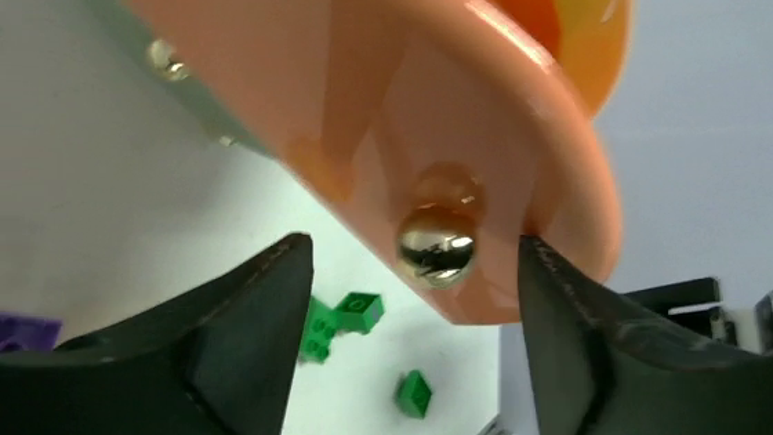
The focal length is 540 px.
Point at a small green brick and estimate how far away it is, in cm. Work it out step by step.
Location: (412, 394)
Edges: (407, 414), (420, 372)
Span in pixels = sqrt((420 - 407)^2 + (414 - 372)^2) = 44 px
Physical span: about 4.4 cm
Distance from the camera = focal length * physical span / span in pixels = 540 * 4.4 / 44 = 54.0 cm
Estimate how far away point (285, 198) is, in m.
0.407
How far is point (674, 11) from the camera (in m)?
0.853
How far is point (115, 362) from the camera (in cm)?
6.1
